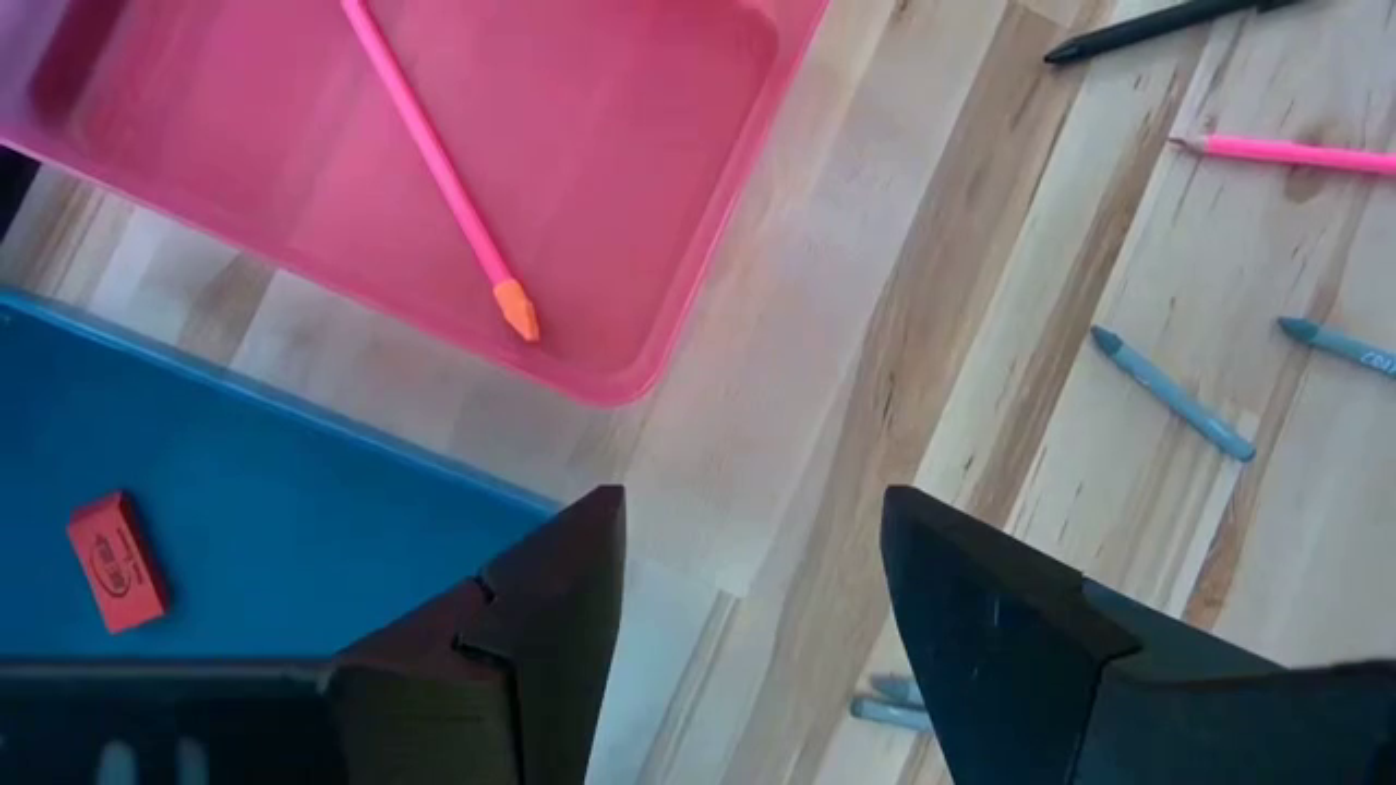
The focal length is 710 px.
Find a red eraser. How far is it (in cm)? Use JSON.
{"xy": [114, 561], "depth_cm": 26.0}
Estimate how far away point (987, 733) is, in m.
0.08
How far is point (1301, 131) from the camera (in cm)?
30.8
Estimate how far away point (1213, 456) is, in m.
0.30
